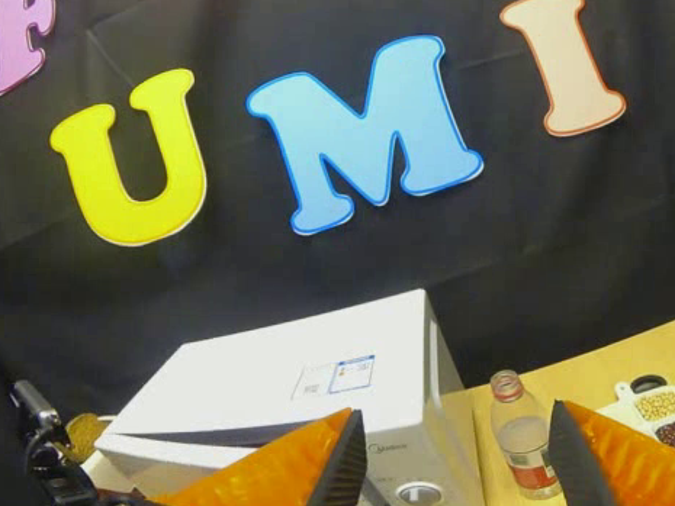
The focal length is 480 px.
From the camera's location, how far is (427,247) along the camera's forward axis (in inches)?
30.60

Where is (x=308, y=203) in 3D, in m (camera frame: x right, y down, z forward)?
(-0.048, -0.092, 0.780)

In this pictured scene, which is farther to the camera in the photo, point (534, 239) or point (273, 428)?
point (534, 239)

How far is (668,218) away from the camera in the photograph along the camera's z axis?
69.0cm

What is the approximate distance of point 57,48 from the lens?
750 mm

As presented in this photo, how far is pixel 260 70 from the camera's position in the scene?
2.374 feet

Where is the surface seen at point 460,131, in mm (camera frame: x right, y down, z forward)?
(190, -221, 715)

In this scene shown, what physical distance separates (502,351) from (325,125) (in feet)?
1.781

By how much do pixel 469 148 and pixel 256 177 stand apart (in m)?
0.351

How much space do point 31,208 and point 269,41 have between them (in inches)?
24.27

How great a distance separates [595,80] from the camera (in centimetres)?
65.2

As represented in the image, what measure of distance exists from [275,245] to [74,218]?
1.393ft

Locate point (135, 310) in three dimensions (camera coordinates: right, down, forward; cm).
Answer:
(-40.4, 12.5, 88.1)

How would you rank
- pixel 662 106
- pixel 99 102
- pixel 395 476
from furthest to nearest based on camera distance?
pixel 99 102
pixel 662 106
pixel 395 476

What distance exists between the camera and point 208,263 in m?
0.834

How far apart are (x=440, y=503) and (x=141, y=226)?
0.707 metres

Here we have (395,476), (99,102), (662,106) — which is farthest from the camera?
(99,102)

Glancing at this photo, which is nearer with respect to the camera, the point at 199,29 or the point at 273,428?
the point at 273,428

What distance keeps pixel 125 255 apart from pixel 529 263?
734 millimetres

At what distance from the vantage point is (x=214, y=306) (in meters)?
0.858

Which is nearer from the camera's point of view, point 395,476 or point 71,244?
point 395,476

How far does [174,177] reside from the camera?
795 millimetres

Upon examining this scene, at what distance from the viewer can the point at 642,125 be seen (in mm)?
657
